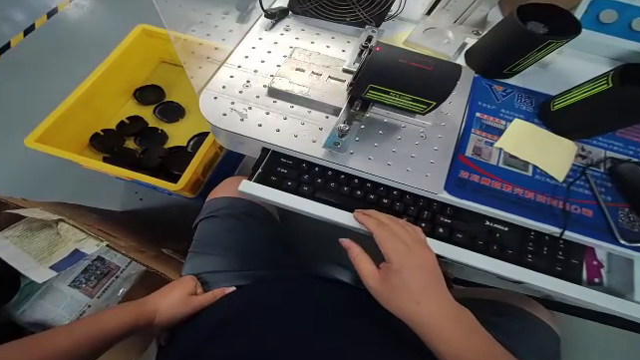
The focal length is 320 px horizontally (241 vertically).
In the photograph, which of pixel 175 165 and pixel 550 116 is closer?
pixel 550 116

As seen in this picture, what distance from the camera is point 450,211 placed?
0.477 meters

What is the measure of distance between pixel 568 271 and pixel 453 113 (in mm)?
316

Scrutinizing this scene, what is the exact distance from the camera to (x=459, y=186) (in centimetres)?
43.3

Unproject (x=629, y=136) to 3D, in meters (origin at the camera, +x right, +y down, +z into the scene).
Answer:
(0.451, -0.091, 0.519)

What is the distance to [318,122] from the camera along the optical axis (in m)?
0.413

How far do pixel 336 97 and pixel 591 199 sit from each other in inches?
14.70

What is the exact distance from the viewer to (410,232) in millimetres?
381

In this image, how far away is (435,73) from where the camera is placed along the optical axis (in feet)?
1.116

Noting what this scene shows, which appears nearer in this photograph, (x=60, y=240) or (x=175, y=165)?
(x=60, y=240)

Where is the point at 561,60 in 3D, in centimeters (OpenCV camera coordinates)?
(39.4, -26.5, 53.8)

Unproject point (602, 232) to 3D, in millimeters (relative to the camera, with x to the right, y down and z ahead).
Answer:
(343, 79, 457)

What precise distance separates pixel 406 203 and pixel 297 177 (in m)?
0.157

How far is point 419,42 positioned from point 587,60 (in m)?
0.285

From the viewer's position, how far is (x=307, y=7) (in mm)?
448

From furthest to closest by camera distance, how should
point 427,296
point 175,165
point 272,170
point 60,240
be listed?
point 175,165, point 60,240, point 272,170, point 427,296

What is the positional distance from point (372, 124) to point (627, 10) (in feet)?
1.622

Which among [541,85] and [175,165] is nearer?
[541,85]

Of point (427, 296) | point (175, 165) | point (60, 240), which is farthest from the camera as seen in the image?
point (175, 165)

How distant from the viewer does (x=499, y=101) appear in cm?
48.4

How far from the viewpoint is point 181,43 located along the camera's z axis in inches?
16.33

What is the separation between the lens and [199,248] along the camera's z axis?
569 mm

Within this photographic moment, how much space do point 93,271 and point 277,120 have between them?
65.9 centimetres
